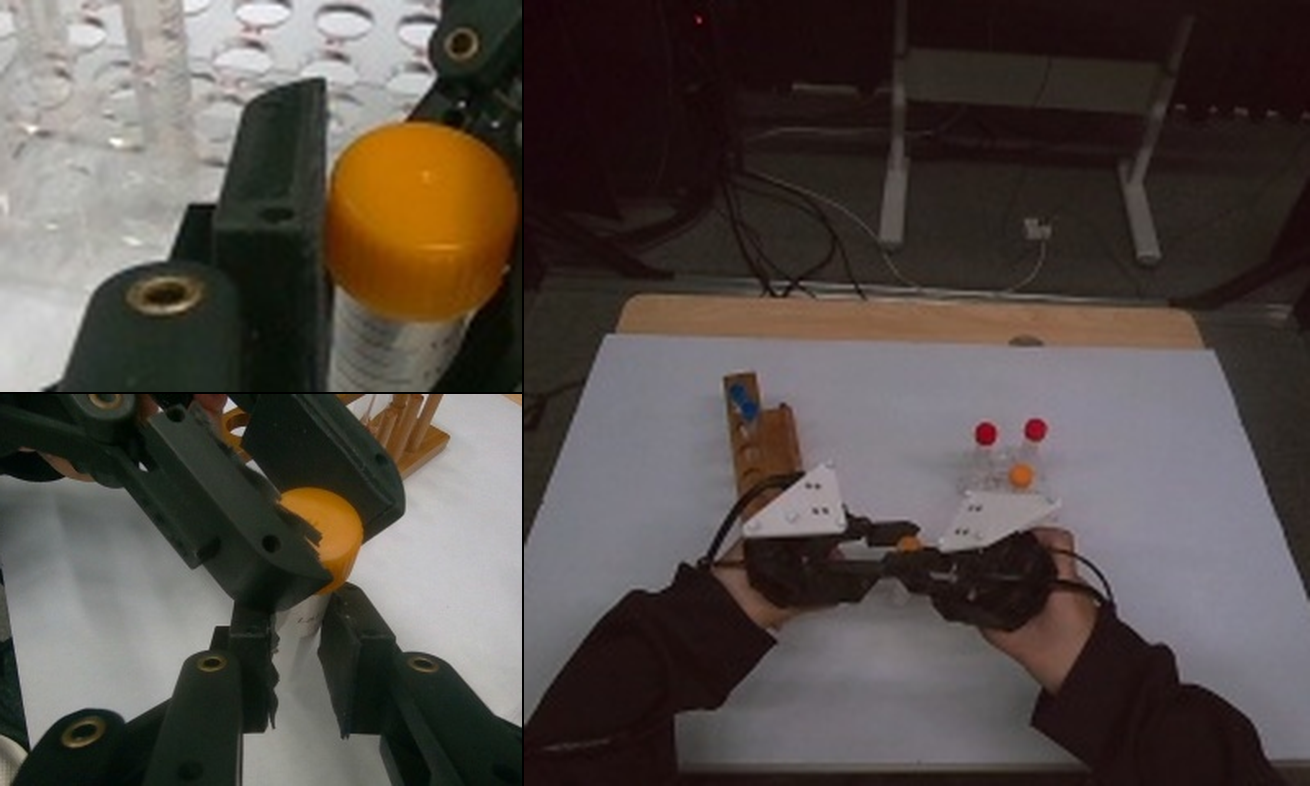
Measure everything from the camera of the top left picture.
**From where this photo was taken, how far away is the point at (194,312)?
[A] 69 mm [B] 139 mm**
A

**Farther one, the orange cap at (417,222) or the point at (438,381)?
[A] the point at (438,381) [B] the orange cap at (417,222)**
A

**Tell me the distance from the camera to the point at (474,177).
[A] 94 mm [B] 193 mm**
A

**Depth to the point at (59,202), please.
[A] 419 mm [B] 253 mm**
B

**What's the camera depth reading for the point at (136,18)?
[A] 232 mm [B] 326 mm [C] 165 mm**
A

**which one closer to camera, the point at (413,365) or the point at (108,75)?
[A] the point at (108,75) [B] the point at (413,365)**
B

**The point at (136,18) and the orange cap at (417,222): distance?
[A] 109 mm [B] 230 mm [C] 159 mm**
C

